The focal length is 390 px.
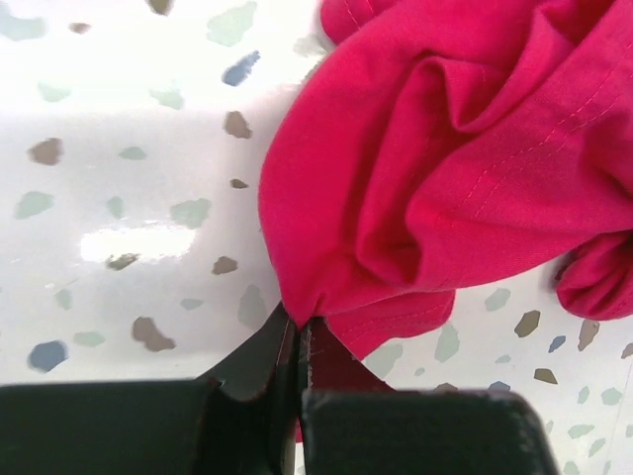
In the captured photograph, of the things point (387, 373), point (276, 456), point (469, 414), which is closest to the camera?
point (469, 414)

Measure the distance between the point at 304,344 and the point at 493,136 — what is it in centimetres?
8.5

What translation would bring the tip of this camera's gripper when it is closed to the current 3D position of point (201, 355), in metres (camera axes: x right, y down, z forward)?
(-0.045, 0.025, 0.018)

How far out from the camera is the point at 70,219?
0.464 feet

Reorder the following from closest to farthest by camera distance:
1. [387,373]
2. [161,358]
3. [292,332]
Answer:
[292,332], [161,358], [387,373]

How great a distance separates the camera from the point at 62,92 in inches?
5.11

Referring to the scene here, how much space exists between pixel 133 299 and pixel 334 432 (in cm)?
14.5

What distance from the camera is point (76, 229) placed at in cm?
14.3

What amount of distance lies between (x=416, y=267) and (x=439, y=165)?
0.112 ft

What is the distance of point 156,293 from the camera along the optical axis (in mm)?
155

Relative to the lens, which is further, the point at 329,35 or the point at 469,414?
the point at 329,35

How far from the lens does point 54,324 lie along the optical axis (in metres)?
0.151

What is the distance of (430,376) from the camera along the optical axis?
0.193 metres

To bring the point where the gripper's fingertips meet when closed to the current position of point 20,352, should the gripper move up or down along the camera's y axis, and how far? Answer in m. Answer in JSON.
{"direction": "down", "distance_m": 0.020}

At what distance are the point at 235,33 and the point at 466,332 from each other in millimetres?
165

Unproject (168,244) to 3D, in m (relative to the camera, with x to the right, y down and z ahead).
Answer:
(-0.060, 0.002, 0.151)

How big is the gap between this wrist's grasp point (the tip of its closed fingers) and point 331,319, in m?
0.013

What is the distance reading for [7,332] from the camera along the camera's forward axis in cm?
14.9

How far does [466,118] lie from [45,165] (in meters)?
0.145

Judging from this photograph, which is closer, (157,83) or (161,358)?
(157,83)

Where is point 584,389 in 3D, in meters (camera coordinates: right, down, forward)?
(0.148, 0.084, 0.216)

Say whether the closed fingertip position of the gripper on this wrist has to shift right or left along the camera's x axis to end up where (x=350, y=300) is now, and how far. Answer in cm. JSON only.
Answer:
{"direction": "right", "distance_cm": 1.8}

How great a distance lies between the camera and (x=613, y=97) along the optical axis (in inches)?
4.43

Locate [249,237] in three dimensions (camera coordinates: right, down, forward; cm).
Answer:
(-3.0, -0.1, 15.6)

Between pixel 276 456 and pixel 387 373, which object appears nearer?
pixel 276 456

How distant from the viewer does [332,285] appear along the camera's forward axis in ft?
0.436

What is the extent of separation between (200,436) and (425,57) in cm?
12.7
